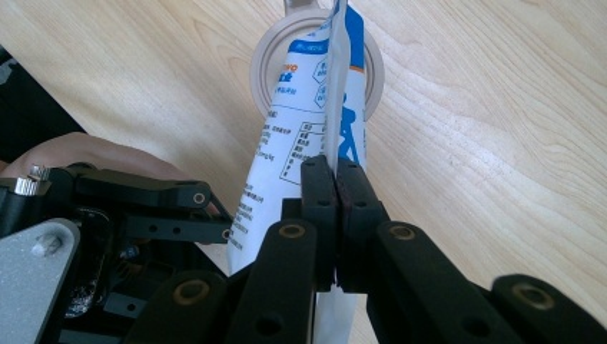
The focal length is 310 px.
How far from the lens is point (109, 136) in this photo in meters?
0.279

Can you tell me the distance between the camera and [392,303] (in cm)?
6.4

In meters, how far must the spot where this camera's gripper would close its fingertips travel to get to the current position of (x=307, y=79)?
0.063

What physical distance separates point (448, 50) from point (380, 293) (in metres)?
0.265

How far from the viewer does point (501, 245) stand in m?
0.275

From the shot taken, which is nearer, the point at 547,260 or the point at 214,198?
the point at 214,198

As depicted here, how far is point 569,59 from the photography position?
0.884 ft

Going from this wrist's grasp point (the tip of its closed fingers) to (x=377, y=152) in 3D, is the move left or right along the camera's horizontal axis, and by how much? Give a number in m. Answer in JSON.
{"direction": "right", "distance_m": 0.057}

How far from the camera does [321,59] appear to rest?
151 mm

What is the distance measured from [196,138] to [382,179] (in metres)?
0.169

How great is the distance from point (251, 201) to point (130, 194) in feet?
0.168

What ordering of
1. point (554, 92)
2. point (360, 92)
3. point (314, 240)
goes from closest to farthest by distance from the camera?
point (314, 240), point (360, 92), point (554, 92)

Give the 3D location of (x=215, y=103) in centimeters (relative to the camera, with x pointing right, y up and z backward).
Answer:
(-7.8, 6.0, -27.6)

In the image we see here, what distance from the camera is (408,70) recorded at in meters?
0.272

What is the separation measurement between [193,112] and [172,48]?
6.1 centimetres

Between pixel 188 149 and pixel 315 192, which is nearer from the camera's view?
pixel 315 192

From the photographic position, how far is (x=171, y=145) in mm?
278

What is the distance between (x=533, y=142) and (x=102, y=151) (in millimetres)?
331

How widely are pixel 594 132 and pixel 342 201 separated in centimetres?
31.0

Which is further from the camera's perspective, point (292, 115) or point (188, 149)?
point (188, 149)

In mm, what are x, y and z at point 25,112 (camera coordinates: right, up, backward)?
(-272, 58, -303)

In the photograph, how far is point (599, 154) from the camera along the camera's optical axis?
27.1 cm

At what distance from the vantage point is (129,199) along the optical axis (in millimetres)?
133

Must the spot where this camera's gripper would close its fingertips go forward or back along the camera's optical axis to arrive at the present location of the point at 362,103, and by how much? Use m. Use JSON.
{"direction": "forward", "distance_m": 0.030}

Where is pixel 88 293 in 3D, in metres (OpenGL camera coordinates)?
(-0.091, -0.052, -0.131)

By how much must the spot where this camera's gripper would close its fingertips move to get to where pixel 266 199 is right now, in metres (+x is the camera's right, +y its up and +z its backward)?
(-0.024, -0.006, -0.022)

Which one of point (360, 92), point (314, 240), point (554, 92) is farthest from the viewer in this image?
point (554, 92)
